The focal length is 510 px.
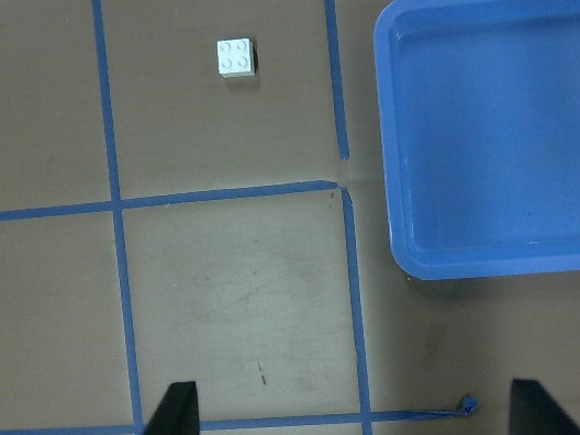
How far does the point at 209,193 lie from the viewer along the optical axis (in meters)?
0.531

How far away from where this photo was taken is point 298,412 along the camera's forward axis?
1.744 ft

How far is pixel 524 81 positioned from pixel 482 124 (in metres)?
0.057

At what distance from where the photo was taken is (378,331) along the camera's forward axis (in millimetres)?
514

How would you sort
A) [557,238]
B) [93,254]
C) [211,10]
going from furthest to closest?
[93,254] → [211,10] → [557,238]

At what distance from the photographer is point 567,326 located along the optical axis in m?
0.487

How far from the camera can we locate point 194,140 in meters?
0.529

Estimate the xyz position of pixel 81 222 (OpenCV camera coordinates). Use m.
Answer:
(-0.220, 0.005, 0.552)

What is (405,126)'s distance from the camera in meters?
0.495

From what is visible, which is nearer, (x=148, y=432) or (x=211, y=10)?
(x=148, y=432)

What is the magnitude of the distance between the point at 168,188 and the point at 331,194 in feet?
0.557

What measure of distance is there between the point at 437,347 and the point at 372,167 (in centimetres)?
19.2

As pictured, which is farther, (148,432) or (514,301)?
(514,301)

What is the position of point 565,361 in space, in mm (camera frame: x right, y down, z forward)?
(271, 142, 490)

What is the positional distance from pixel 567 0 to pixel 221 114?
13.69 inches

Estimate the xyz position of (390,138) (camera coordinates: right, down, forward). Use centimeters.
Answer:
(9.4, -7.3, 46.7)

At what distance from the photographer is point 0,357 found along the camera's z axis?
0.574 m

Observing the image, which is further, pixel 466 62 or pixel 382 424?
pixel 382 424

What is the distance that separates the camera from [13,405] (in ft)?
1.890

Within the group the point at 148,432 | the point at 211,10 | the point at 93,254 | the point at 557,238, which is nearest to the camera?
the point at 148,432

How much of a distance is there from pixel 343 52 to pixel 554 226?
26.9cm

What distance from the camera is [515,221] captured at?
48.6cm

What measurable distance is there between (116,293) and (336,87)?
1.034 ft
